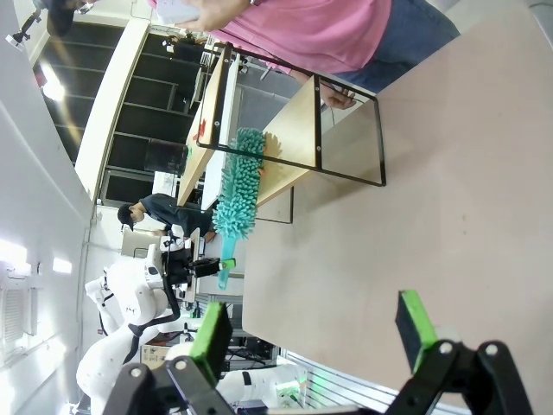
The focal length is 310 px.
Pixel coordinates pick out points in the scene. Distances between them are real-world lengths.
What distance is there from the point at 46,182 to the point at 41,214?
0.346 m

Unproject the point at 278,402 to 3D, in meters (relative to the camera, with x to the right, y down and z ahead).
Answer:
(-0.009, 0.735, 1.071)

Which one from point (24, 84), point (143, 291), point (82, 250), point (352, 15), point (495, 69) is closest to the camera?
point (495, 69)

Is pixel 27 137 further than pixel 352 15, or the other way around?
pixel 27 137

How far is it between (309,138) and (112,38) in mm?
5863

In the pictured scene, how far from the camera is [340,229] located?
2.259ft

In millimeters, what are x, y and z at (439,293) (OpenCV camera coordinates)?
(235, 118, 415)

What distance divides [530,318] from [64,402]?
185.10 inches

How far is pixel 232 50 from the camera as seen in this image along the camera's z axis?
0.472 meters

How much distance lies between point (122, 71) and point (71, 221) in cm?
269.1

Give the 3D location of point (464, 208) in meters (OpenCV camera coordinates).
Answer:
(0.265, -0.007, 0.400)

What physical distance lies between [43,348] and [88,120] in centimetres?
350.6

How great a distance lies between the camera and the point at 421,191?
0.484 meters

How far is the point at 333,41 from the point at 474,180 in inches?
16.58

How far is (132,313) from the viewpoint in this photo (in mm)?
746

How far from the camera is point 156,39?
15.522ft

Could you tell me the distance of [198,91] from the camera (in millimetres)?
4727

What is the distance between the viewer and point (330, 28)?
0.575 m

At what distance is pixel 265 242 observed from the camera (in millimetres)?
1085

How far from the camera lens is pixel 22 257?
7.327 feet

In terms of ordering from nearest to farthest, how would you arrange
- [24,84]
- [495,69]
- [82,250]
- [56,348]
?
[495,69] < [24,84] < [56,348] < [82,250]

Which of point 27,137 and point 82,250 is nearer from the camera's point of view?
point 27,137
